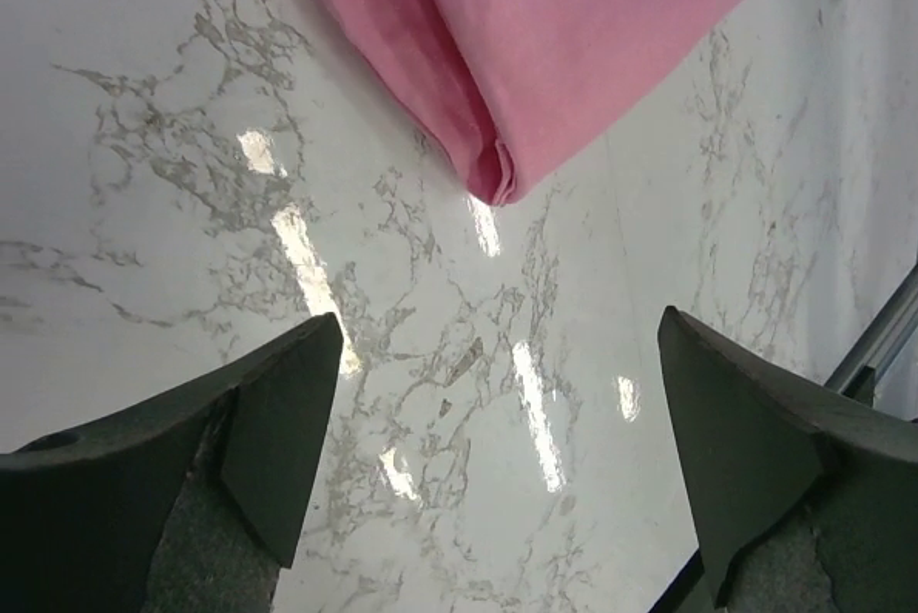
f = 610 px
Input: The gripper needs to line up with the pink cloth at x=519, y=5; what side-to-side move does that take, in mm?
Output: 7 mm right
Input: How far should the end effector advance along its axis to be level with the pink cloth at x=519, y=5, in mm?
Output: About 105 mm
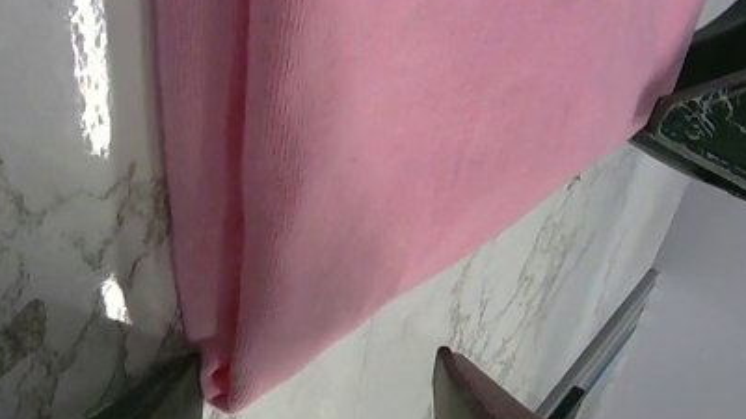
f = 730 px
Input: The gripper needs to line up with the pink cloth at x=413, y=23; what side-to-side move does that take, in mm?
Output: 18 mm right
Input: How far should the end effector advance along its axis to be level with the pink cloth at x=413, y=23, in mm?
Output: About 33 mm
